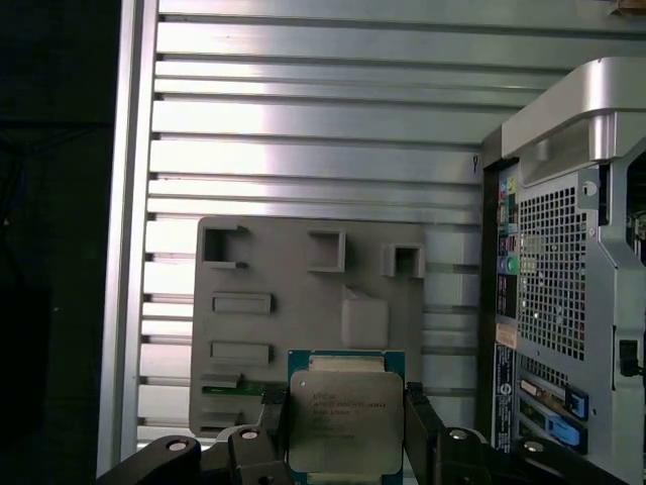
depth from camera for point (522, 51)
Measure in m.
0.395
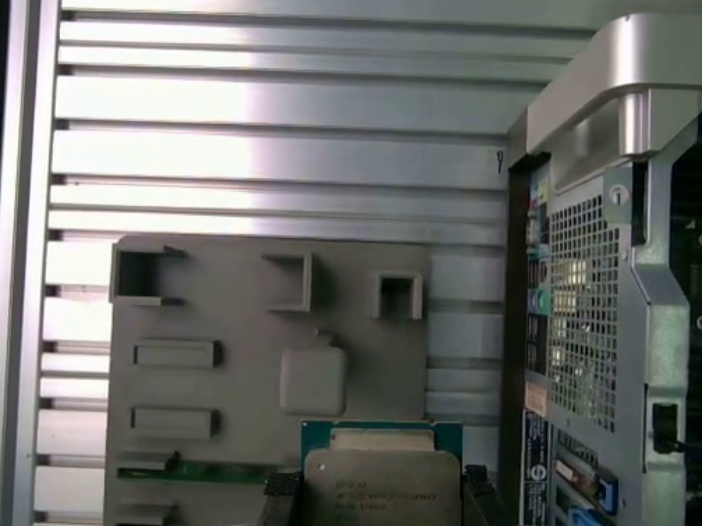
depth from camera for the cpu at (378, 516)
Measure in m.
0.147
